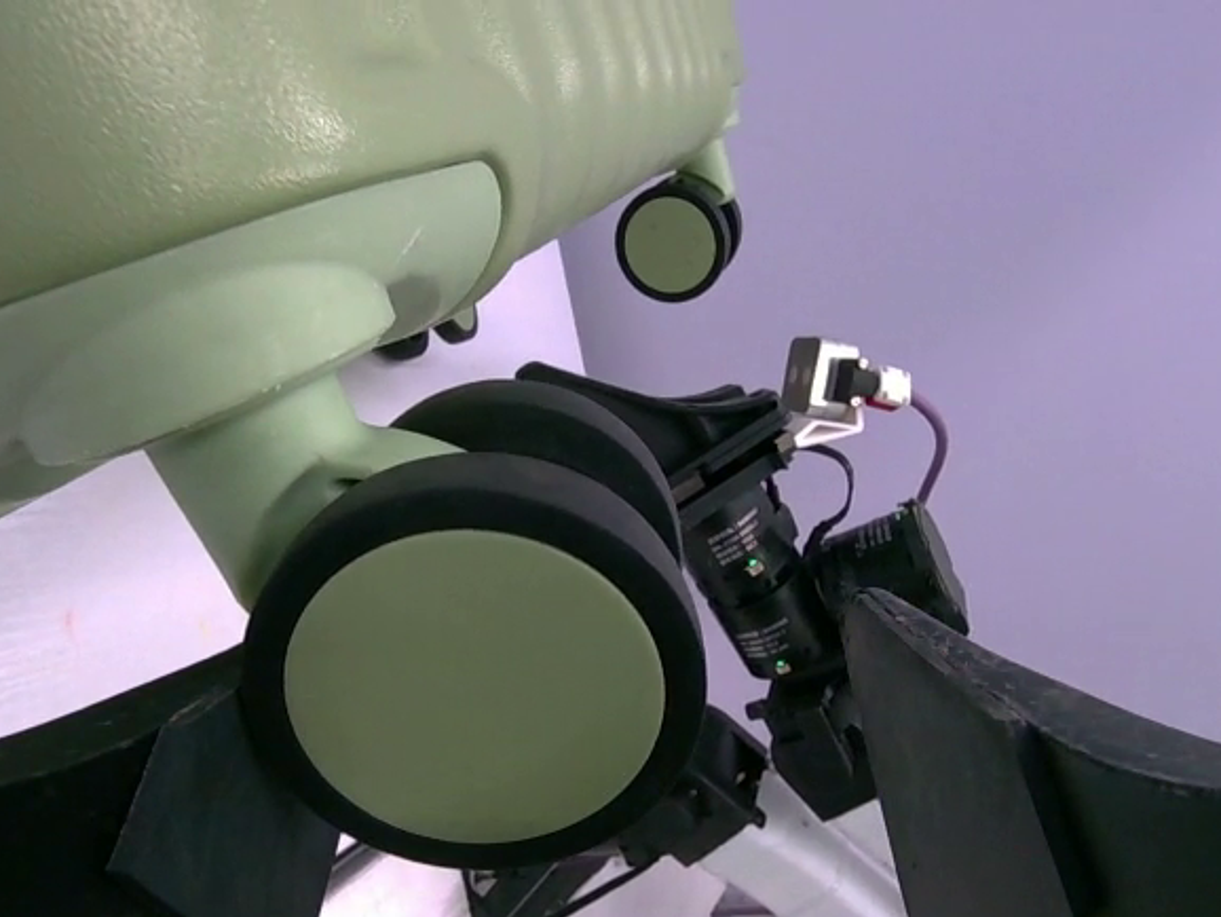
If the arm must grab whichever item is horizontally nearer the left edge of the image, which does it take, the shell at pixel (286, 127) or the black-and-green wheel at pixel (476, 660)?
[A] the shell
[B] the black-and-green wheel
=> A
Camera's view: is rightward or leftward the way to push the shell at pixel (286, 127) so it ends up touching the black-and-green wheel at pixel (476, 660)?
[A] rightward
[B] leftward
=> A
